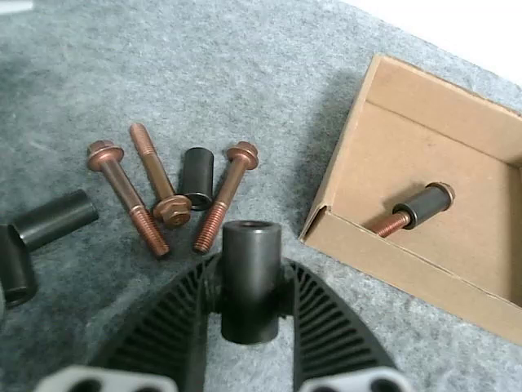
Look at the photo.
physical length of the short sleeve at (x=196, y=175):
0.037 m
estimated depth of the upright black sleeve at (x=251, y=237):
0.113 m
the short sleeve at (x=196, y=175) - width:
0.019 m
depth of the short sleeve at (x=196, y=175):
0.201 m
